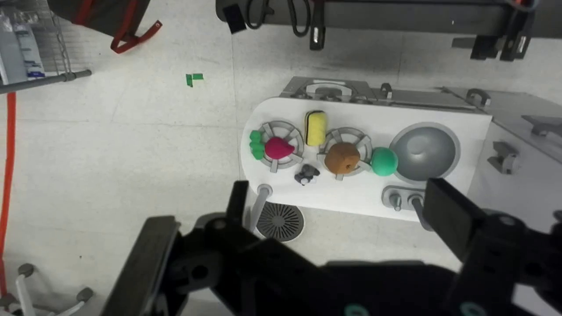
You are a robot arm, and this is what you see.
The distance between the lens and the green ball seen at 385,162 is 78 cm.
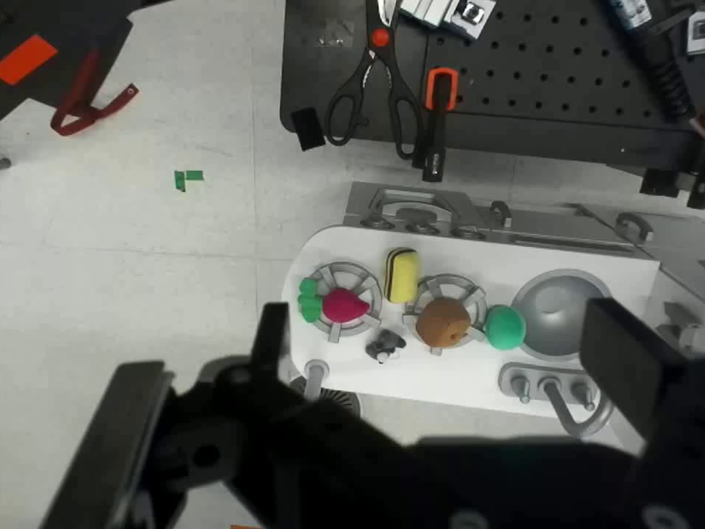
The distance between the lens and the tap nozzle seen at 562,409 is 88 cm.
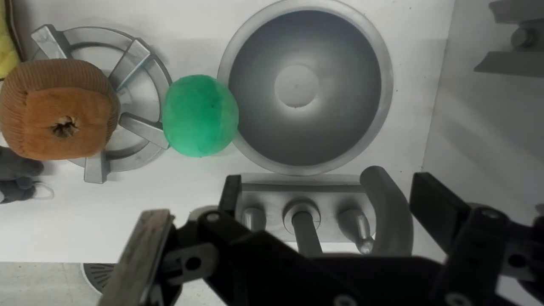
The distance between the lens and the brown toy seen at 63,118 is 22 cm.
